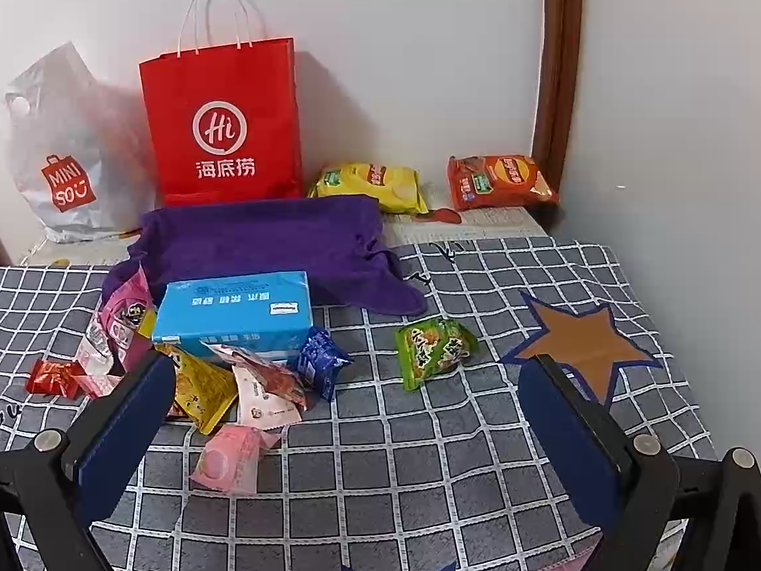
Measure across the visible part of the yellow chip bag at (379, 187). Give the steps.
Physical span ≈ 16.8 cm
Edges: (316, 181), (420, 192)
Apparent span = √((420 - 316)² + (192 - 181)²) = 105 px
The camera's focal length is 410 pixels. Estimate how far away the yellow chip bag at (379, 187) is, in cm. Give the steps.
Distance from the camera = focal length × physical span / apparent span = 410 × 16.8 / 105 = 65.6 cm
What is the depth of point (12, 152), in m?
0.491
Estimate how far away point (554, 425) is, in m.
0.081
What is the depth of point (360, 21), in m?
0.604
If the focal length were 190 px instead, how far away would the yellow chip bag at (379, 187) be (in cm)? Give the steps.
Distance from the camera = focal length × physical span / apparent span = 190 × 16.8 / 105 = 30.4 cm
